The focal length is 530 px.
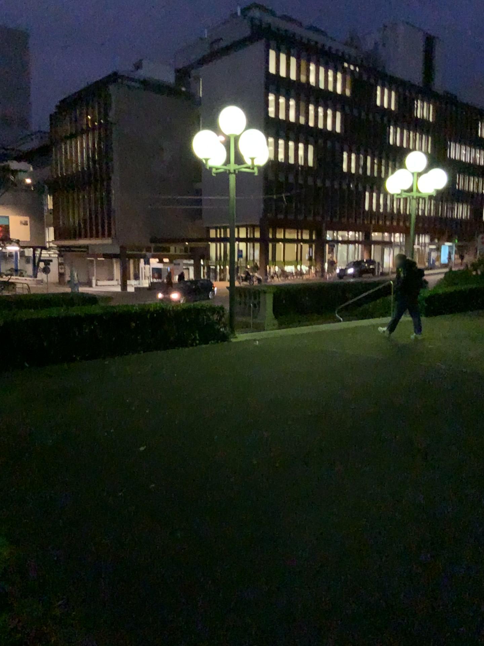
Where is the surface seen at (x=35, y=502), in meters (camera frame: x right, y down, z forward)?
(-1.34, 1.21, 3.48)

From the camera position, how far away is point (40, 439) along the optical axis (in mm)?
4609

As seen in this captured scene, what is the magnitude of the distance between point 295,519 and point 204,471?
0.94 m

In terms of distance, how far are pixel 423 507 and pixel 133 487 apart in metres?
1.93

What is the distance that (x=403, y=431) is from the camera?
486 centimetres

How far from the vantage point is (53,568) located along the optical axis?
2740mm

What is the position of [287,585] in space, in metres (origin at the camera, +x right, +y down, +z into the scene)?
(0.23, 1.31, 2.60)

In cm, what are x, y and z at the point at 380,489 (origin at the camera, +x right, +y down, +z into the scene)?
(95, 119, 366)

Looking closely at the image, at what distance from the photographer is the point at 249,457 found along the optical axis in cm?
424

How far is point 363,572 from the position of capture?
2701 mm

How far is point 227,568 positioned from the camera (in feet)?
9.02

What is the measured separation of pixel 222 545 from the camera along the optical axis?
296cm

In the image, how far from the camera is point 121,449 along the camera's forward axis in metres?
4.39

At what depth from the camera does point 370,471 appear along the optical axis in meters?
3.96
